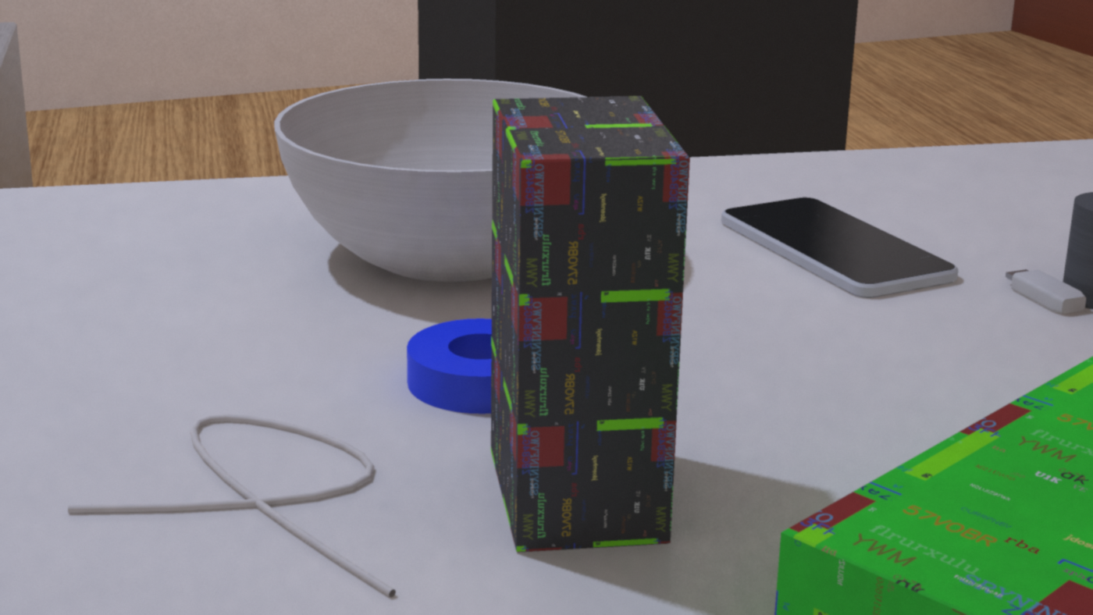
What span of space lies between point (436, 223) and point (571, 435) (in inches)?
10.15

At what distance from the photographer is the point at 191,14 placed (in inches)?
157.00

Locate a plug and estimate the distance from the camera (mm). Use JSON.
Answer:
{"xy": [1047, 291], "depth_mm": 906}

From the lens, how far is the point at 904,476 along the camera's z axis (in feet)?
1.973

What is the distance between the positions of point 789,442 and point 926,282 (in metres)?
0.223

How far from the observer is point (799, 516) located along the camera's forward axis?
0.686m

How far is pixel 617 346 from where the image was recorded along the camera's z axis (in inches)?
24.67

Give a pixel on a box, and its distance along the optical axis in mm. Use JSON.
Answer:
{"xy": [585, 319], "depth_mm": 621}

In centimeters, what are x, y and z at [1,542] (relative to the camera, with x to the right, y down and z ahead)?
(-21.4, 9.2, 65.5)

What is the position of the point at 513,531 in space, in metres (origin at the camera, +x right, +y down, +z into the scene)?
(-0.013, 0.089, 0.660)

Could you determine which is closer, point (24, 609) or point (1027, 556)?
point (1027, 556)

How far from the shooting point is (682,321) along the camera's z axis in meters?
0.882

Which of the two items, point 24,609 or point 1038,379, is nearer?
point 24,609

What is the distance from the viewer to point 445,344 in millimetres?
799

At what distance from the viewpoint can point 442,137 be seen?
103.4cm

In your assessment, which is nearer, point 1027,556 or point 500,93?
point 1027,556

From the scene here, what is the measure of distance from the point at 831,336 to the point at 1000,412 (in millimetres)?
217

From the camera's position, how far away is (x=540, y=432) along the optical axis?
2.084 ft

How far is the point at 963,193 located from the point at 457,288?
37.8cm
